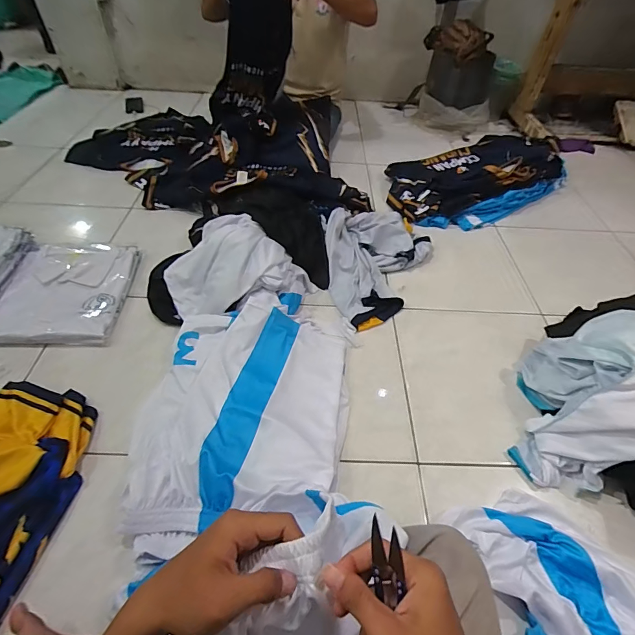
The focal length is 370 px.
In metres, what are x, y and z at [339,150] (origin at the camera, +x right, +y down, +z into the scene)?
(0.087, -0.669, 1.491)

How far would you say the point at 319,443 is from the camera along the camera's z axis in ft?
2.19

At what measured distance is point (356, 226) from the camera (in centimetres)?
106.5

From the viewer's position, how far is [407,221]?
1.17m

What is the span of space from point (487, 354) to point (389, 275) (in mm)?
321

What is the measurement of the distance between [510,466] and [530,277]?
1.902 ft

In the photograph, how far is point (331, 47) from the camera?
1337 mm

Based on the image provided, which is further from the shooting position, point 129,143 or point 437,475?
point 129,143

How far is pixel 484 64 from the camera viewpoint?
61.23 inches

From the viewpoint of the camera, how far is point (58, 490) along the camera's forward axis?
57.9 centimetres

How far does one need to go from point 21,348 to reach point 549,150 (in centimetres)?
169.5

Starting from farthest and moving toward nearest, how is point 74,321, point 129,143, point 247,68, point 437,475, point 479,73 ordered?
1. point 479,73
2. point 129,143
3. point 247,68
4. point 74,321
5. point 437,475

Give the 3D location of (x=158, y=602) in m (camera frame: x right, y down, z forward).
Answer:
(-0.114, 0.204, 0.266)

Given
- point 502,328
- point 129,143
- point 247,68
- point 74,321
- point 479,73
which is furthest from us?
point 479,73

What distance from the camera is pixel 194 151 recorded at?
4.226 feet

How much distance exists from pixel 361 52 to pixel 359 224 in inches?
41.31

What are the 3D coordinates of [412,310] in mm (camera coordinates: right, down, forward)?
(244, -18, 961)

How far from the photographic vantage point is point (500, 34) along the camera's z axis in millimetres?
1530

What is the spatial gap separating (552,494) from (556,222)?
905 mm

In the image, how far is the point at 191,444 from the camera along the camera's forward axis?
2.038 ft

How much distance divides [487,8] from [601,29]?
579mm

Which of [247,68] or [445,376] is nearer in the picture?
[445,376]

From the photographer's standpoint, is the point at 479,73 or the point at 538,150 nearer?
the point at 538,150
